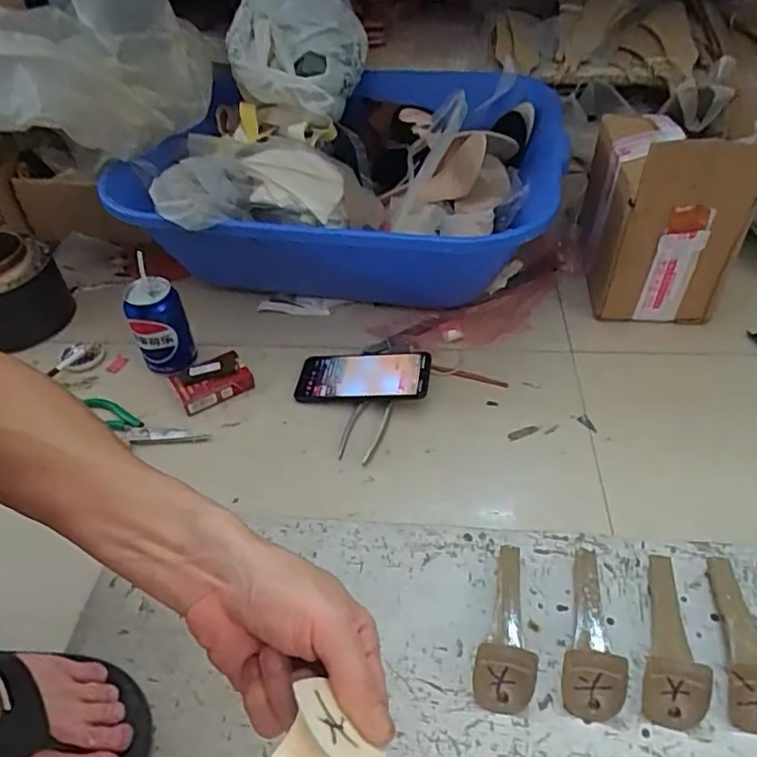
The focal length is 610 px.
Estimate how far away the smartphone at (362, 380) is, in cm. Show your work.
Edges: (297, 380), (430, 374)
Physical span across the view ≈ 16.1 cm
Span in pixels = √((430 - 297)² + (380 - 374)²) = 133 px
Depth = focal length · physical span / span in pixels = 610 · 16.1 / 133 = 73.8 cm
